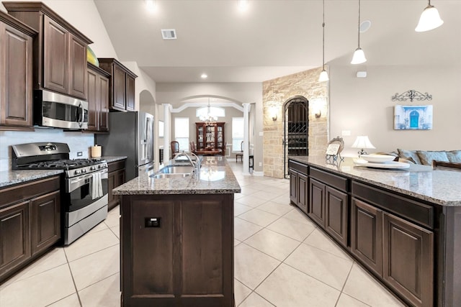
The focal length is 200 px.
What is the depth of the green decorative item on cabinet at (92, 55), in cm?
308.6
